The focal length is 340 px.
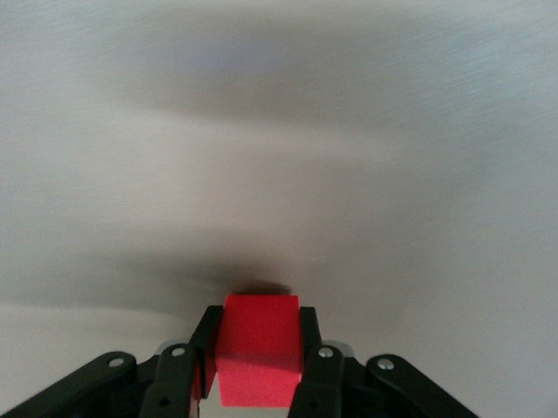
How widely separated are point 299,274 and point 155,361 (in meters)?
0.071

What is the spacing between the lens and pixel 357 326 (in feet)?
0.577

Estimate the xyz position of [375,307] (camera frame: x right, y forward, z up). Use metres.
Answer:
(0.047, 0.171, -0.048)

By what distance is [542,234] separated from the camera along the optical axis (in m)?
0.155

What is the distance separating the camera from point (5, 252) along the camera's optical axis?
0.472 ft

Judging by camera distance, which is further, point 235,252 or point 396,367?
point 235,252

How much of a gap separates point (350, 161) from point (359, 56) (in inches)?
1.51

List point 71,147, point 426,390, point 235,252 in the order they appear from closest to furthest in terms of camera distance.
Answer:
point 426,390 < point 71,147 < point 235,252

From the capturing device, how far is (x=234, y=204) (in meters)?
0.140

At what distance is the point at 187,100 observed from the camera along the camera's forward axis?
120mm

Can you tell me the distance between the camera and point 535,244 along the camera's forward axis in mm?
157

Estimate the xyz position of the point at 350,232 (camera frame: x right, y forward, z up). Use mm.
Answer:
(31, 149, -9)

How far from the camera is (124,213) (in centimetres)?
13.9

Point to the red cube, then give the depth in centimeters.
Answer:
(260, 350), 13.4 centimeters

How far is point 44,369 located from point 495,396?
0.264m

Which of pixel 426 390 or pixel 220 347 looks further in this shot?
pixel 220 347

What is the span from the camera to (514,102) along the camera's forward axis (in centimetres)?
12.6

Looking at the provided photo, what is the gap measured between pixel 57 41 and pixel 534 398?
309mm
